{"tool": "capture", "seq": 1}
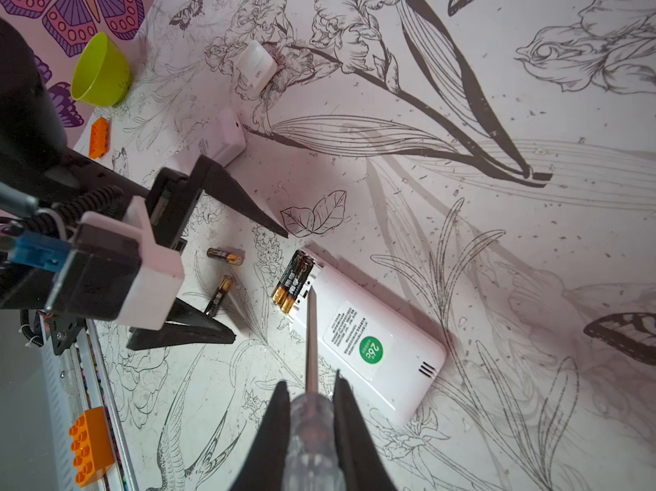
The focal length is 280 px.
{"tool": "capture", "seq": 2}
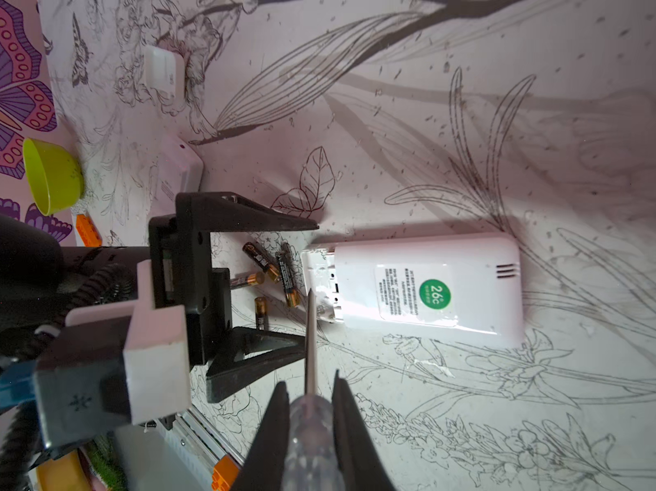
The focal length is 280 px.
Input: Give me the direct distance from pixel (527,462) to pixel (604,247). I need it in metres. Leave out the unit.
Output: 0.119
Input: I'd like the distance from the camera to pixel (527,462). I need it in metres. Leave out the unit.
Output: 0.165
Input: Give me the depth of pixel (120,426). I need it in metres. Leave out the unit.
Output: 0.094
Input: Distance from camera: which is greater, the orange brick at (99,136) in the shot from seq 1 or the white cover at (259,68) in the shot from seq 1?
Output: orange brick
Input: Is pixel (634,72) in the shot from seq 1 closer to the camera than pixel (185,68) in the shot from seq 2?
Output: Yes.
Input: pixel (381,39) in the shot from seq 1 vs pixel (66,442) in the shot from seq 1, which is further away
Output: pixel (66,442) in the shot from seq 1
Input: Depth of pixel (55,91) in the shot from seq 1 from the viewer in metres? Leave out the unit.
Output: 0.496
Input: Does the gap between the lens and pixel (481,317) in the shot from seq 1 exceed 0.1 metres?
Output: Yes.
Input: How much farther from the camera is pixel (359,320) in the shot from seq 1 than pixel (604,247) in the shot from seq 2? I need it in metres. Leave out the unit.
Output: 0.062
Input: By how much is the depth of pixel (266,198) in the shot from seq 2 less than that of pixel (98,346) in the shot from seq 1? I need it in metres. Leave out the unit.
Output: 0.128
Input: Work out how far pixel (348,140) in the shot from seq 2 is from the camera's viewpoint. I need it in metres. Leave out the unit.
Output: 0.177
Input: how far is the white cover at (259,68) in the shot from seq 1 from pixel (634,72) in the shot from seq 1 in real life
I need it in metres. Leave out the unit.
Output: 0.294
